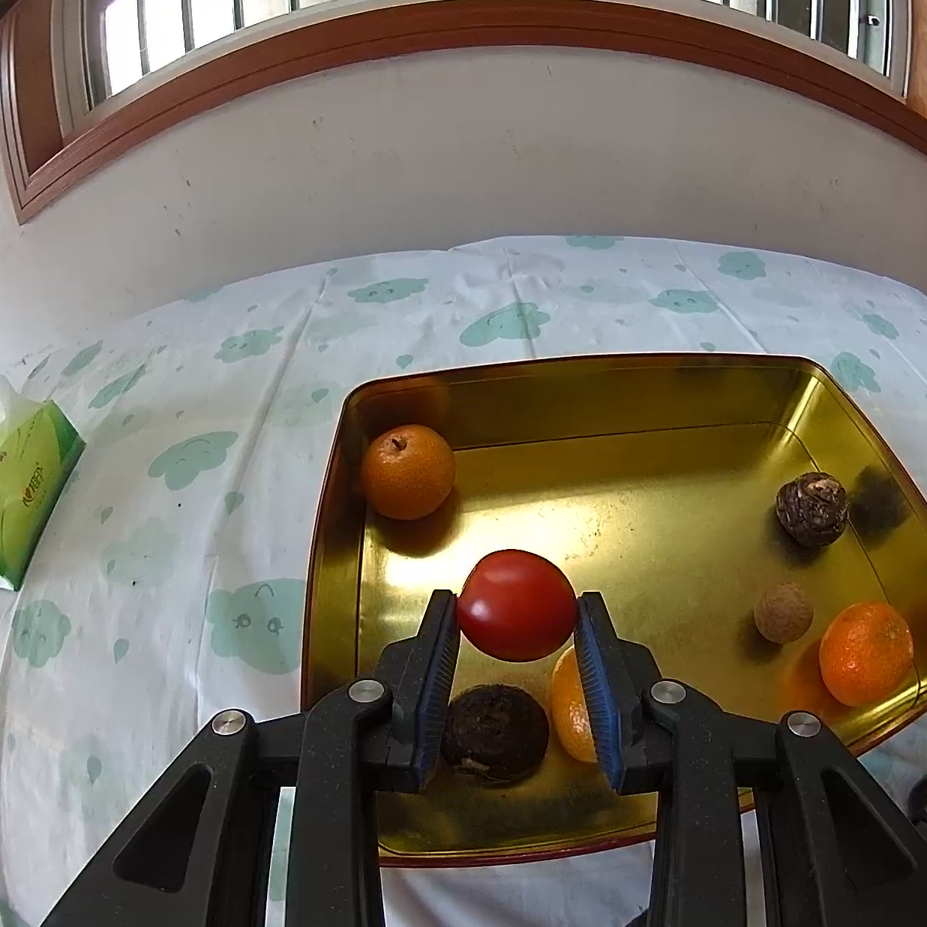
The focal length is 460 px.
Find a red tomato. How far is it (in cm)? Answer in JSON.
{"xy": [516, 613], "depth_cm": 10.4}
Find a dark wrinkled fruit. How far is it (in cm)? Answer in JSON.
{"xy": [495, 732], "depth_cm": 12.2}
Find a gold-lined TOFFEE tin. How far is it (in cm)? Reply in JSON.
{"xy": [661, 395], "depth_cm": 21.4}
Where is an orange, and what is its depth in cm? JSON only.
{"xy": [571, 707], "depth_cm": 12.0}
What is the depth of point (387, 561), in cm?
18.7
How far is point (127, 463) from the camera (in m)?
0.23
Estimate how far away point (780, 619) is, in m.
0.14
